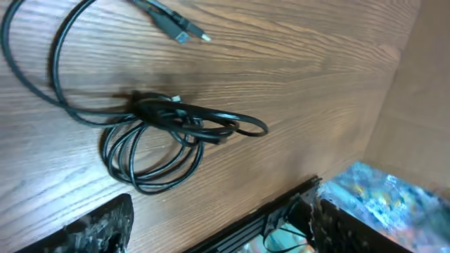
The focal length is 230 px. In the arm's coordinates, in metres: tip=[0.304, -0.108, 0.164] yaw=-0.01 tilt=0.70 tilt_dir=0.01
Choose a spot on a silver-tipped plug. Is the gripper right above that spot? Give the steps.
Silver-tipped plug: at (204, 36)
Where the gripper would land: (105, 100)
Gap right in the picture ≈ 0.112 m
Gap up in the picture ≈ 0.053 m
Picture right, in the arm's axes = (cos(yaw), sin(yaw)) = (cos(-0.01), sin(-0.01)) = (1.000, -0.010)
Picture up, in the arm's axes = (-sin(yaw), cos(yaw)) = (0.010, 1.000)
Move = gap right × picture right + gap up × picture up = 0.112 × (1.000, -0.010) + 0.053 × (0.010, 1.000) = (0.113, 0.052) m
Target = tip + move = (0.304, -0.108) + (0.113, 0.052) = (0.417, -0.056) m
Length of the move = √(0.113² + 0.052²) = 0.124 m
Lined up (within 0.02 m)? 0.124 ≥ 0.02, so no
